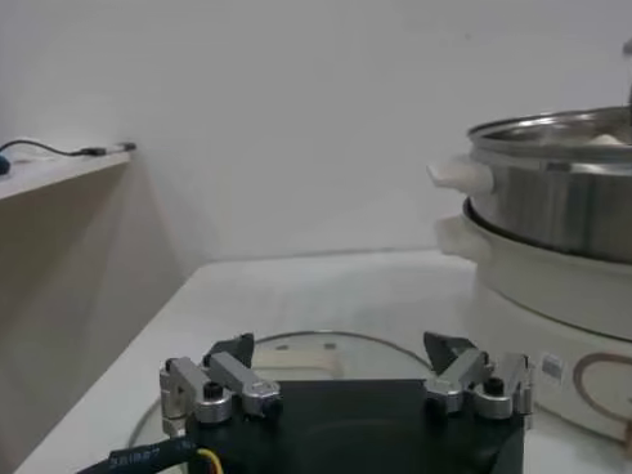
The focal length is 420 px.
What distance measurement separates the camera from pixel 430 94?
0.646 m

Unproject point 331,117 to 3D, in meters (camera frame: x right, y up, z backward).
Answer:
(0.024, 0.187, -0.669)

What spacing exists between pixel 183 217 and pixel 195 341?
0.974ft

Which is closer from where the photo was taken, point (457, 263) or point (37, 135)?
point (457, 263)

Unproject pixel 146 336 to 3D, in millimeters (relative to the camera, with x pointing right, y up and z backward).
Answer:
(-213, -125, -528)

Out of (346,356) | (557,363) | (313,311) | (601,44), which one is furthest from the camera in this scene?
(601,44)

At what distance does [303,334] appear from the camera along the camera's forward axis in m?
0.488

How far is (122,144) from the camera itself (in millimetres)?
706

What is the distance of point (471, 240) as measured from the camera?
1.193ft

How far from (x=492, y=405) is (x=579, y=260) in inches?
6.66

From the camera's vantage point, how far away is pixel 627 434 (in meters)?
0.287

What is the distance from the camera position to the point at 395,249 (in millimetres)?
717

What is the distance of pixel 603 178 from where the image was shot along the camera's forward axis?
0.254 meters

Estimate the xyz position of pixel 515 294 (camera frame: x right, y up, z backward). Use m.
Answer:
(0.160, -0.046, -0.337)

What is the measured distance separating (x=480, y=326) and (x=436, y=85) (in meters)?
0.397

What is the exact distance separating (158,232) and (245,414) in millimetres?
646

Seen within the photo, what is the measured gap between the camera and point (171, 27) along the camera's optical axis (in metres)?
0.653

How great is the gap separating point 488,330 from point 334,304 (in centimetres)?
22.1

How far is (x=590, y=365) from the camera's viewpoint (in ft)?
0.965

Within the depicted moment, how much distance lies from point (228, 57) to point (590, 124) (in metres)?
0.504

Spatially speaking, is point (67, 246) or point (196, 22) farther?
point (67, 246)

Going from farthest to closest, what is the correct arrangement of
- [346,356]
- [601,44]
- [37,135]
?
[37,135], [601,44], [346,356]

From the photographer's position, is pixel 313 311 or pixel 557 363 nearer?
pixel 557 363
